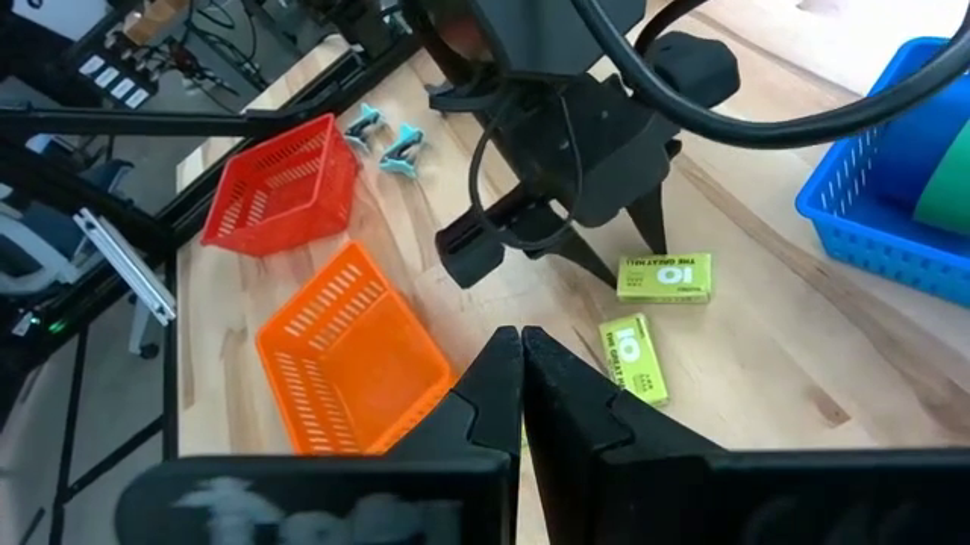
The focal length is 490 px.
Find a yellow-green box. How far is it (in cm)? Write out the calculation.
Location: (661, 279)
Edges: (619, 277), (711, 277)
Span in pixels = 711 - 619 = 92 px
Real span ≈ 5.3 cm
Depth = focal length * real span / span in pixels = 490 * 5.3 / 92 = 28.2 cm
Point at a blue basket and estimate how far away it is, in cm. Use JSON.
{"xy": [870, 233], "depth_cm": 21.6}
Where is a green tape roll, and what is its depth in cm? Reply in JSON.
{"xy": [941, 212], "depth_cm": 22.3}
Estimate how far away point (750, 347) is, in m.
0.268
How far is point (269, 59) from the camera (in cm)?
215.1
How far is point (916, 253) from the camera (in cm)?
20.7
